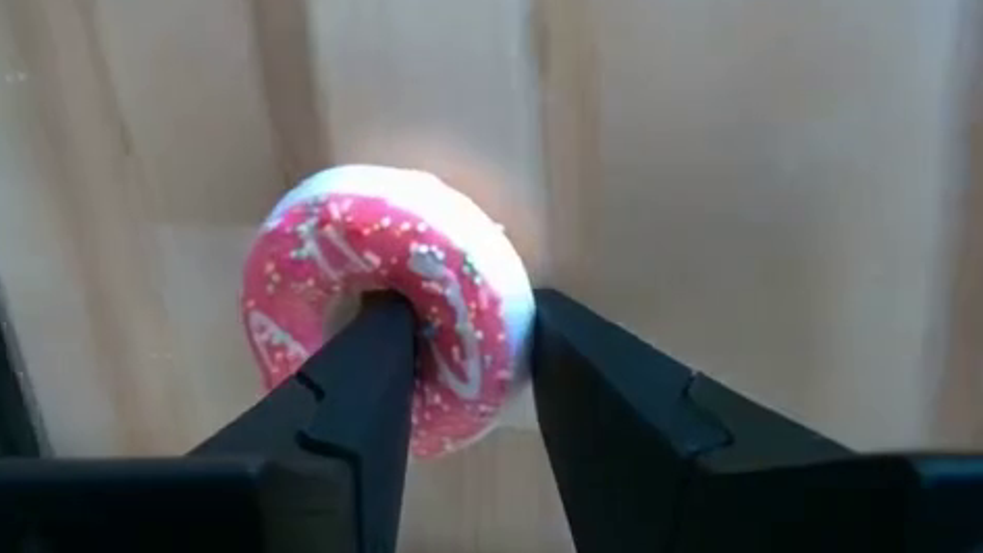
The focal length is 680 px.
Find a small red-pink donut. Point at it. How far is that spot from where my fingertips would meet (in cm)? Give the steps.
Where the fingertips would meet: at (484, 317), depth ≈ 10.9 cm
Small red-pink donut: at (370, 229), depth ≈ 9.7 cm
Forward = object depth - fingertip depth = 9.7 - 10.9 = -1.2 cm
Right of the fingertips ≈ -1.7 cm
Down from the fingertips ≈ -1.4 cm
Distance = √(forward² + right² + down²) = √((-1.2)² + (-1.7)² + (-1.4)²) = 2.5 cm
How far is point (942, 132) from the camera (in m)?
0.09
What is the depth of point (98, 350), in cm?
15.9
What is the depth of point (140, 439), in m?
0.16
